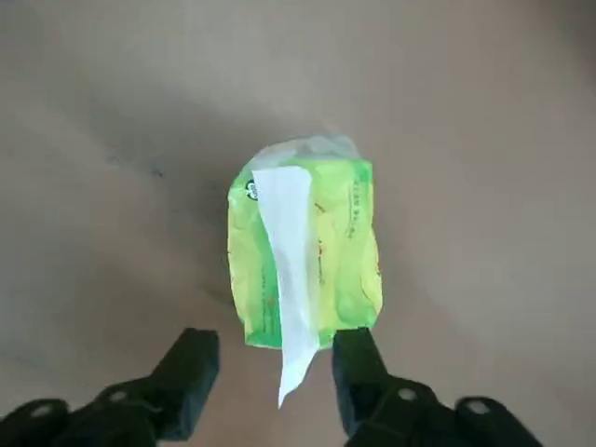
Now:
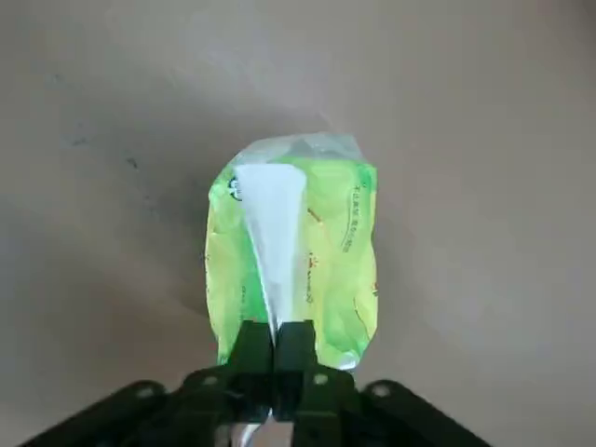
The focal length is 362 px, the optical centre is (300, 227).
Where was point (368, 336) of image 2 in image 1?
[375, 312]
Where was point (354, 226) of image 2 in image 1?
[355, 215]
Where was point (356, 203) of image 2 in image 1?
[356, 195]
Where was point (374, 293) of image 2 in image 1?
[378, 273]
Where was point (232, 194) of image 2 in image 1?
[248, 195]
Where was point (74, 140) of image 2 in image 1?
[108, 157]
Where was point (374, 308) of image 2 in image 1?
[379, 287]
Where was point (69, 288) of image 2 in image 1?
[110, 286]
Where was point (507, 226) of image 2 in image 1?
[494, 207]
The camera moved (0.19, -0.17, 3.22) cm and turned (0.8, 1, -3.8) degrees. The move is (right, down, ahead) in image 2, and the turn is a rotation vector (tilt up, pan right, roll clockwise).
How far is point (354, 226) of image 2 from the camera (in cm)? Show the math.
Match in image 1: (355, 215)
Lens distortion: small
Without the rotation = (355, 215) rotated by (-0.8, -1, 3.8) degrees = (349, 224)
Parallax in x = 349 - 354 = -5 px, too small to triangulate
Estimated depth ≈ 20.1 cm
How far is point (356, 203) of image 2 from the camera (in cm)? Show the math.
Match in image 1: (356, 195)
Lens distortion: small
Without the rotation = (356, 195) rotated by (-0.8, -1, 3.8) degrees = (351, 204)
Parallax in x = 351 - 356 = -5 px, too small to triangulate
Estimated depth ≈ 19.7 cm
